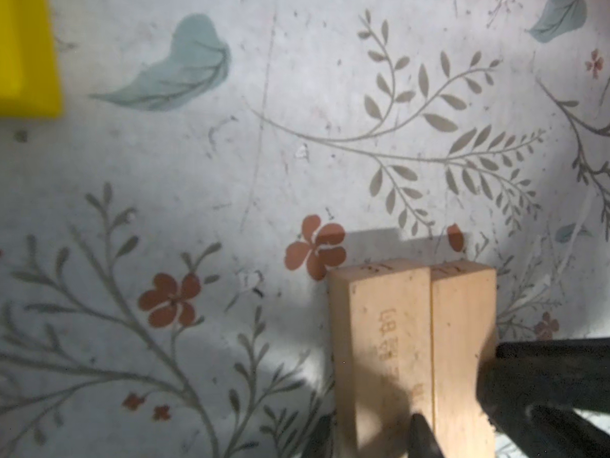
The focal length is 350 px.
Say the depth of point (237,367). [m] 0.092
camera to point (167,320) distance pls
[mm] 87
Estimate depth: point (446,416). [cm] 9.5
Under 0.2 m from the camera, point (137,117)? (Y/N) Y
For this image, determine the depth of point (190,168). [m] 0.085
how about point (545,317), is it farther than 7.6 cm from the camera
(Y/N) Y
